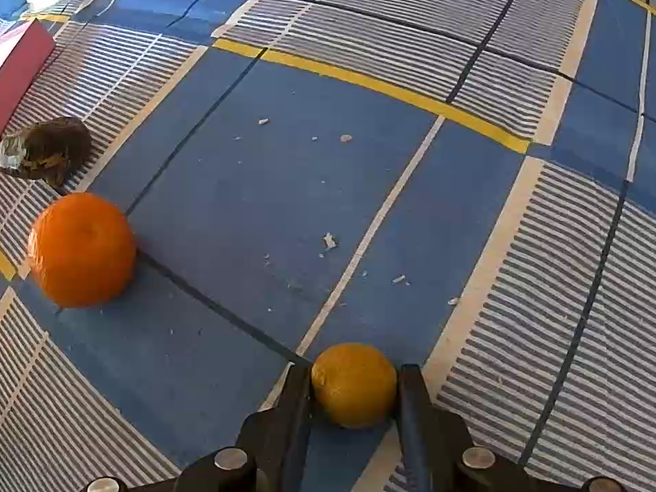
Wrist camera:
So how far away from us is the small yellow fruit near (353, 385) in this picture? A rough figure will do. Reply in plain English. Close to 0.11 metres.
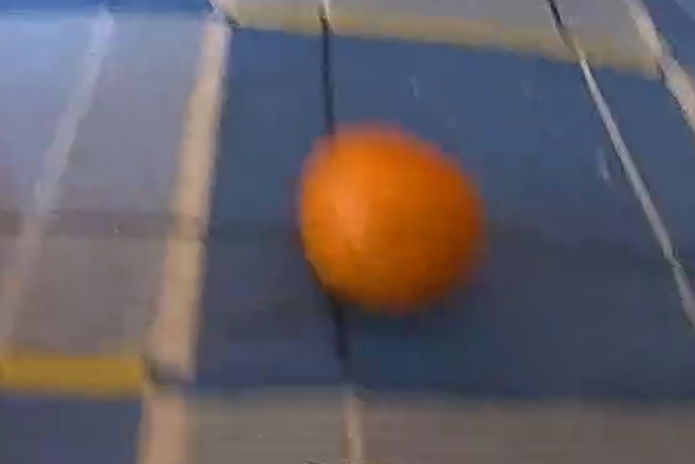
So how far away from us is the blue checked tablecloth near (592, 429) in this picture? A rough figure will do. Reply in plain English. Close to 0.17 metres.
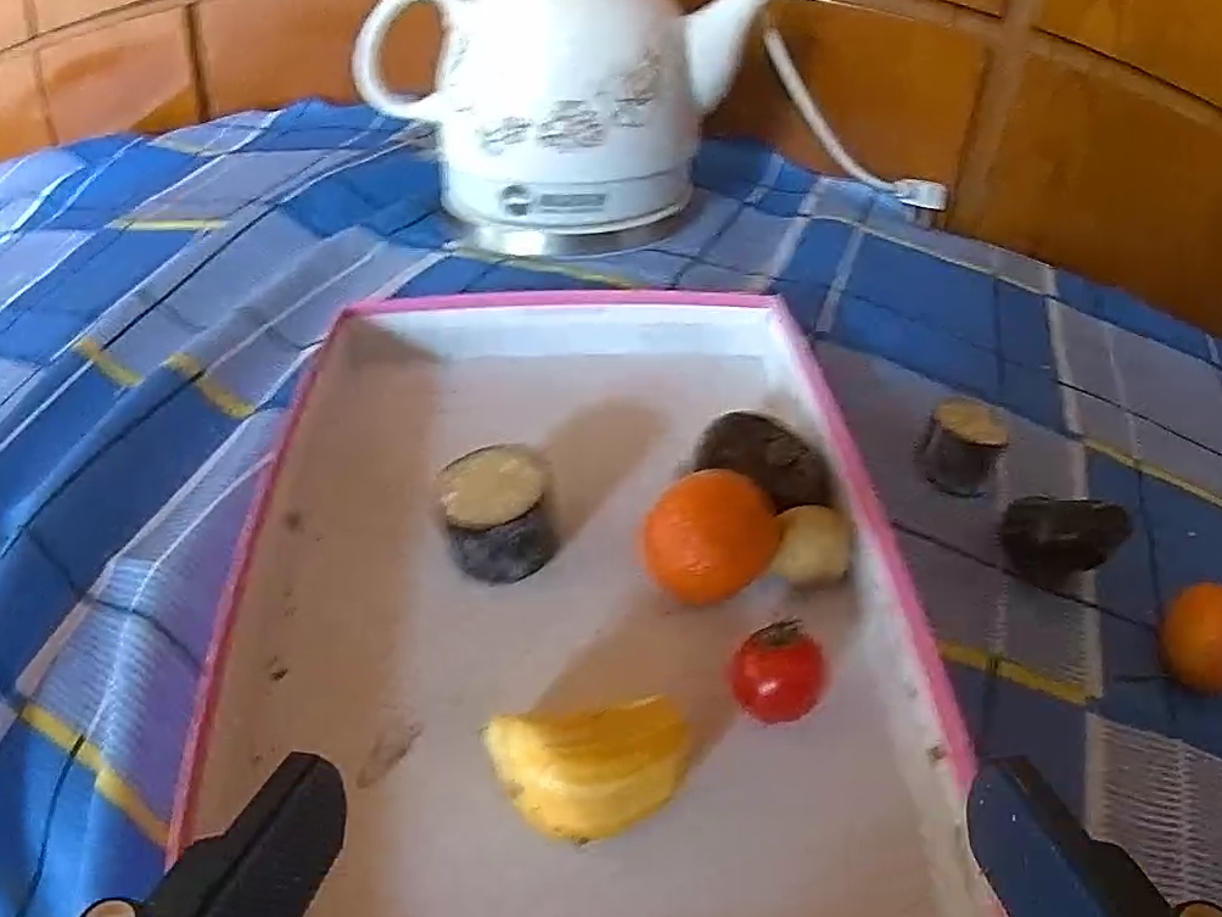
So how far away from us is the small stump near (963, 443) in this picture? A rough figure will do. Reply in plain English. Close to 0.27 metres.
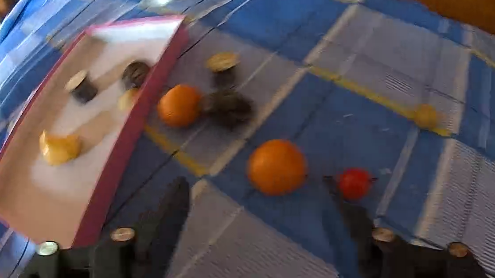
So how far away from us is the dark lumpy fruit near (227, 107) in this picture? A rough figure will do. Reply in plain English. Close to 0.22 metres.
